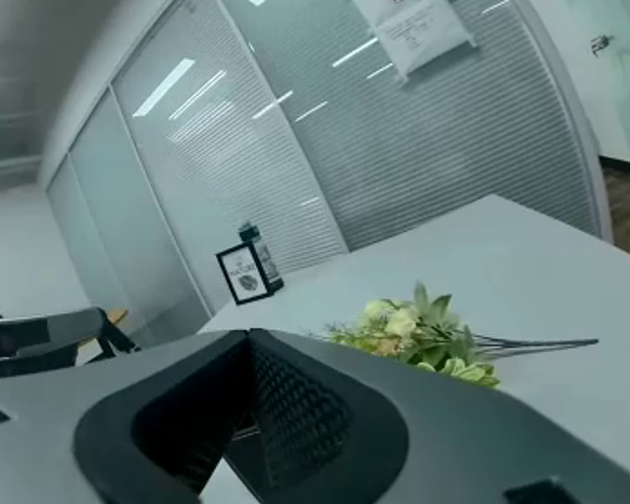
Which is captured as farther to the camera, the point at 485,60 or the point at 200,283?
the point at 200,283

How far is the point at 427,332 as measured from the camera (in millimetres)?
380

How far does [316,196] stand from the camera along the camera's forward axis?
1.271 meters

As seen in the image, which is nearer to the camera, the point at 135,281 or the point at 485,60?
the point at 485,60

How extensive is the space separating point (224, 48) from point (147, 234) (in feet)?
4.822

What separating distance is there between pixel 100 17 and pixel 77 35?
0.453 meters

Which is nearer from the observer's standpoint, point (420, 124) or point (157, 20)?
point (420, 124)

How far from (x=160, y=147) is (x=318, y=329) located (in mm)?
1580

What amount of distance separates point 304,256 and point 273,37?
109.8 centimetres

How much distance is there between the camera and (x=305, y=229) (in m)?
1.353

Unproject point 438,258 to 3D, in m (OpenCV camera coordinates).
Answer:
(0.294, 0.021, 0.660)

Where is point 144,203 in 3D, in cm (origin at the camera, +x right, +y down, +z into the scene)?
(-125.3, -32.4, 174.4)

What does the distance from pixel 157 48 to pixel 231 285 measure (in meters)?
1.582

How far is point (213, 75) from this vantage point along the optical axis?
1.192 meters

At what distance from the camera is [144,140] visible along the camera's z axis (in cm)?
153.0

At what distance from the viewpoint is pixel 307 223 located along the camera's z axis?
4.400 ft

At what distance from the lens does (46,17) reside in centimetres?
122.4

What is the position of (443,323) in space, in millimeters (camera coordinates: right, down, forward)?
(181, 103, 388)

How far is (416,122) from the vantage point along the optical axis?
1019 mm

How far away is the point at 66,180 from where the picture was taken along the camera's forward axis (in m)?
2.156

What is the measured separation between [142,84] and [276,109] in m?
1.088
